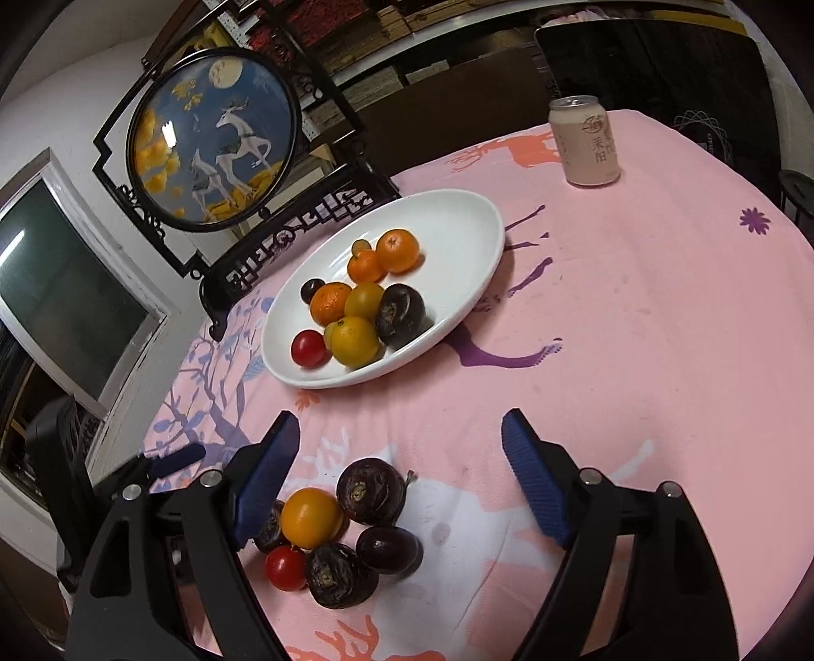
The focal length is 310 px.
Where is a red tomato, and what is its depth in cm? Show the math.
Position in the image: (309, 352)
Endpoints: (302, 331), (314, 367)
Size in the image = √((314 - 302)² + (367 - 331)²) = 38 px
Physical size ≈ 3.2 cm
Depth = focal length × physical size / size in the image = 310 × 3.2 / 38 = 26.1 cm
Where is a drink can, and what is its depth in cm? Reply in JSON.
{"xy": [580, 125], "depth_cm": 20.6}
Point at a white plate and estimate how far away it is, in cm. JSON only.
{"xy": [459, 230], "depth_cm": 28.9}
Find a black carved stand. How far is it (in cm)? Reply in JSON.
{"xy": [354, 189], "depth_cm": 44.4}
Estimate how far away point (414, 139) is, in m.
0.951
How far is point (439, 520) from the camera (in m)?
0.141
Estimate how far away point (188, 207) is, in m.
0.388
